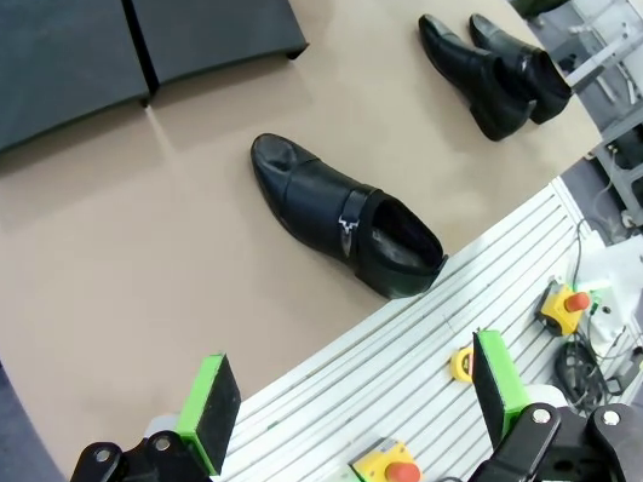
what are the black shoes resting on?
The shoes are on a tan, flat surface.
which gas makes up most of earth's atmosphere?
nitrogen
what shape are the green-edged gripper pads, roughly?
flat and roughly rectangular
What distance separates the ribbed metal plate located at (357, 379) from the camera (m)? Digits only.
0.651
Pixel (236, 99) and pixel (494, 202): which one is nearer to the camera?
pixel (236, 99)
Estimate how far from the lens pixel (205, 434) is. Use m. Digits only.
0.112
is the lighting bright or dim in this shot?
bright
